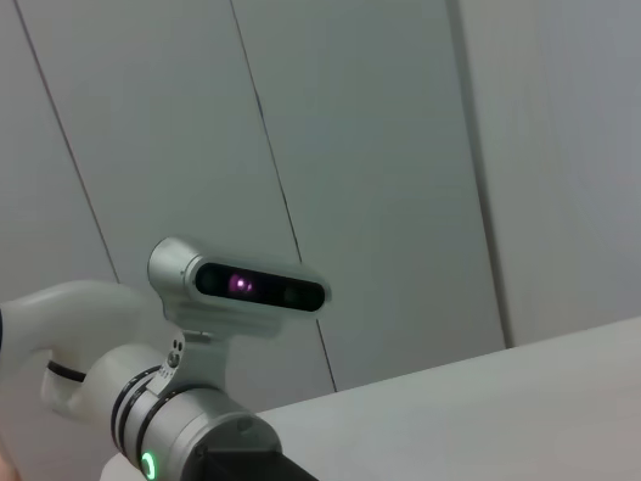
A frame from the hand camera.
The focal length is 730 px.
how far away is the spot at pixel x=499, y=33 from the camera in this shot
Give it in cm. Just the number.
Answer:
104.5
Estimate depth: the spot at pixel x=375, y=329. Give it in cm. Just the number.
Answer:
147.2
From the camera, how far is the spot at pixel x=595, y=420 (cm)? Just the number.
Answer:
58.8
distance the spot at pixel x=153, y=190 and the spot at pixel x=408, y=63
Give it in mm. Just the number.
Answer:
525
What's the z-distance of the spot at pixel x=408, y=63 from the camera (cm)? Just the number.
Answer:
129.1
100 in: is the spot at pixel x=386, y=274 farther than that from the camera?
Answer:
no
